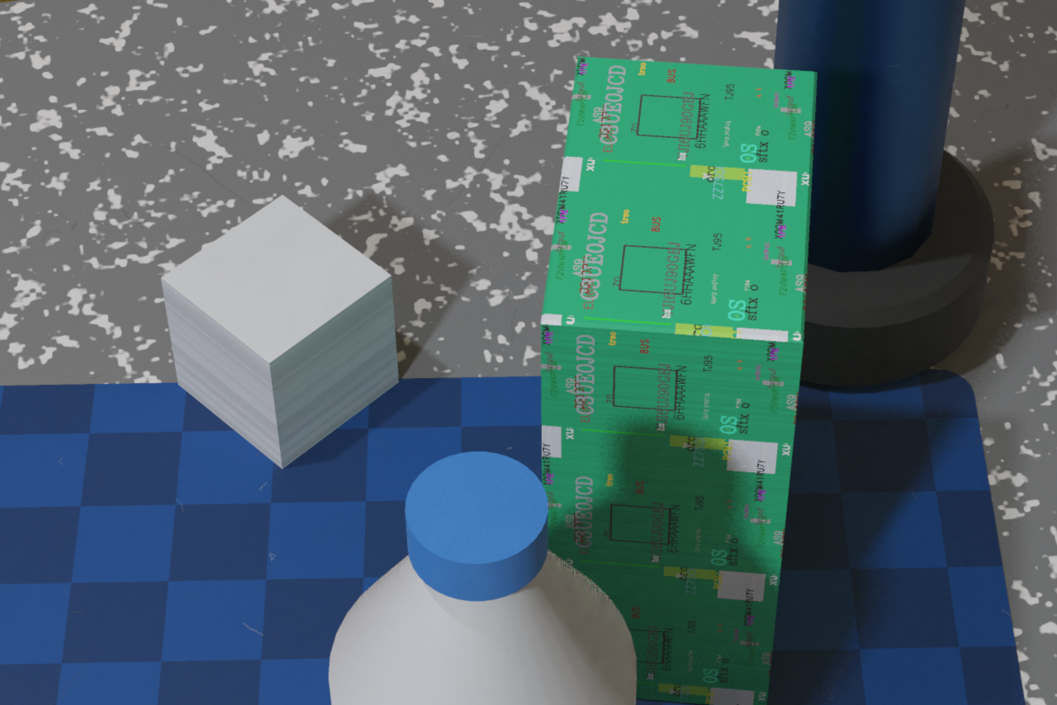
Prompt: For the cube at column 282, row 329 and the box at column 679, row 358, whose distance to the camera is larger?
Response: the cube

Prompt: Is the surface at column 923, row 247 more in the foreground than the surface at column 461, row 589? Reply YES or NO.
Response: NO

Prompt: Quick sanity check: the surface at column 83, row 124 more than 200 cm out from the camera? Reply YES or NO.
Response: NO

